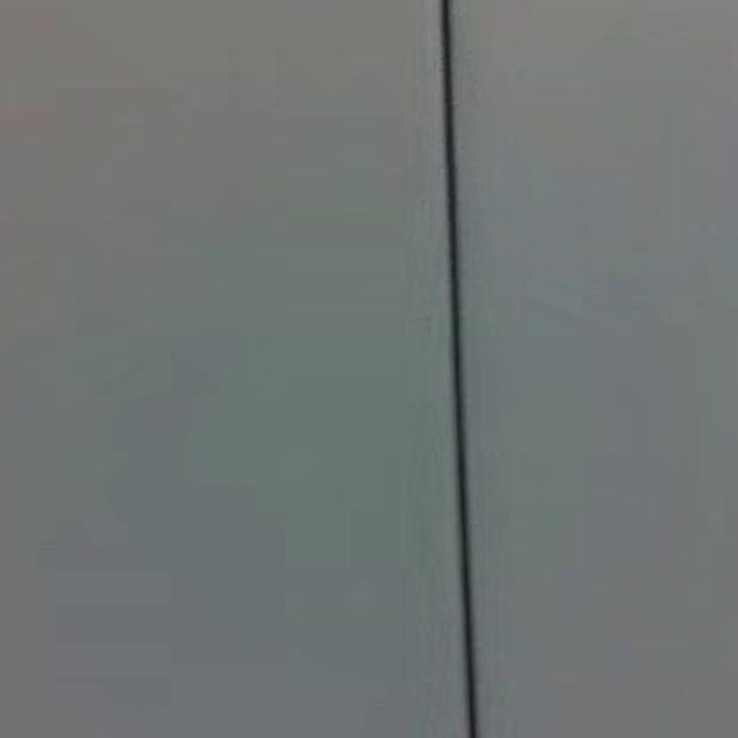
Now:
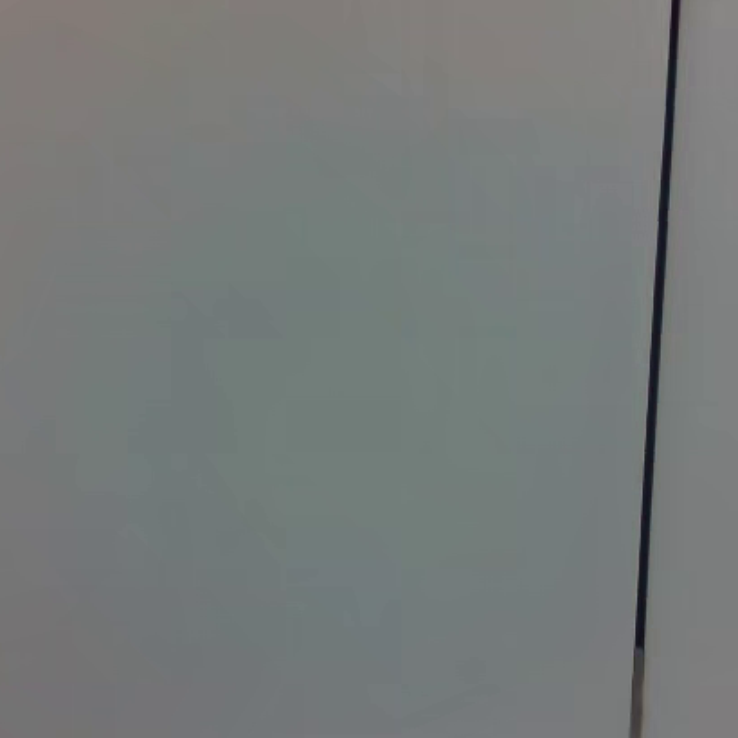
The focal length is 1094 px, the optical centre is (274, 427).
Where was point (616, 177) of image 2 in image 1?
[410, 386]
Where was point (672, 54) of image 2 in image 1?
[454, 261]
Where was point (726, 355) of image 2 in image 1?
[532, 566]
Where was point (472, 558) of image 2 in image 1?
out of view
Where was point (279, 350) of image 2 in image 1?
[85, 576]
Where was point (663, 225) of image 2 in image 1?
[459, 433]
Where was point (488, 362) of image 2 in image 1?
[299, 582]
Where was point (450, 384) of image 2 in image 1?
[262, 606]
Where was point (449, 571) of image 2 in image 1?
out of view
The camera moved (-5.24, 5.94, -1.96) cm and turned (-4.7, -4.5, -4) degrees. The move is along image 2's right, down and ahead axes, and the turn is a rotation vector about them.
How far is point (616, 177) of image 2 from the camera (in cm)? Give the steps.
Match in image 1: (410, 386)
Lens distortion: small
Without the rotation = (410, 386) rotated by (4.7, 4.5, 4) degrees = (505, 307)
Shift in y = 307 - 177 = 130 px
Pixels from centre = 307 - 427 = -120 px
Depth = (focal length × move down - pixels from centre × move ahead) / shift = (1094 × 5.94 - (-120) × (-1.96)) / 130 = (6498.36 - 235.2) / 130 = 6263.16 / 130 = 48.2 cm
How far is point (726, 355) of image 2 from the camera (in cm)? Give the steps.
Match in image 1: (532, 566)
Lens distortion: small
Without the rotation = (532, 566) rotated by (4.7, 4.5, 4) degrees = (615, 498)
Shift in y = 498 - 355 = 143 px
Pixels from centre = 498 - 427 = 71 px
Depth = (focal length × move down - pixels from centre × move ahead) / shift = (1094 × 5.94 - 71 × (-1.96)) / 143 = (6498.36 - (-139.16)) / 143 = 6637.52 / 143 = 46.4 cm
